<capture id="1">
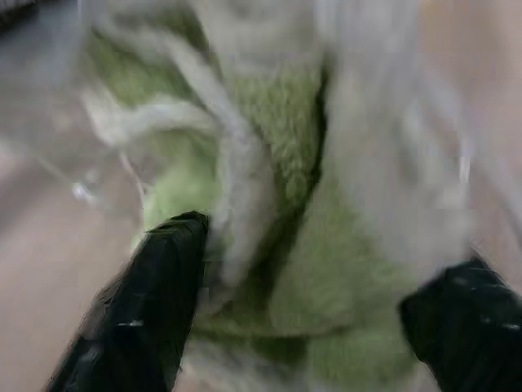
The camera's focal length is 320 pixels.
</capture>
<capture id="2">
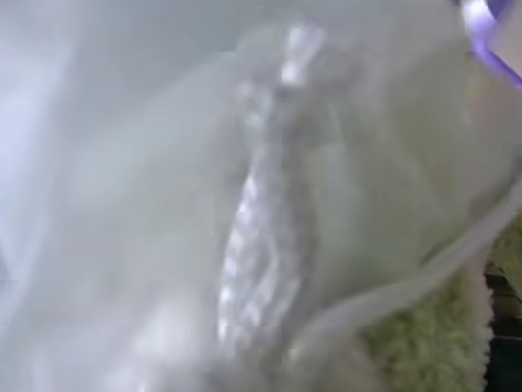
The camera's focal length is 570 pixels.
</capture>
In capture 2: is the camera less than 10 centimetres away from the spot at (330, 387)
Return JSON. {"result": true}
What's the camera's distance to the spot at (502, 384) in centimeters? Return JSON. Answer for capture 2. {"result_cm": 5.5}
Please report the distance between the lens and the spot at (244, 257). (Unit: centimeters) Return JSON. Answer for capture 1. {"result_cm": 7.8}
